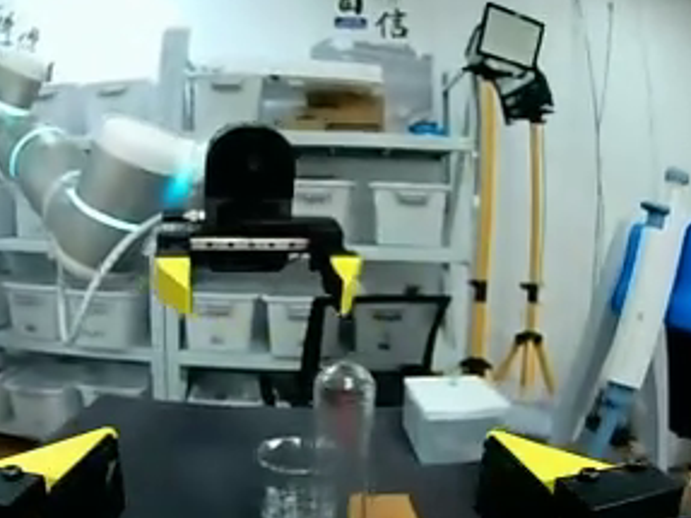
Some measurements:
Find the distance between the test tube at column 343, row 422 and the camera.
15.7 centimetres.
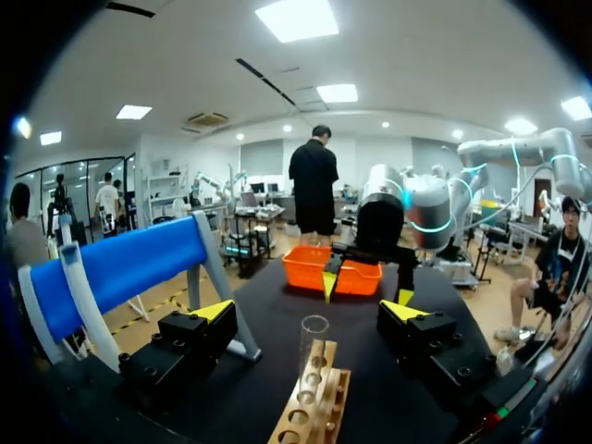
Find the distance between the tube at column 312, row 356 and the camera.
13.3 centimetres.
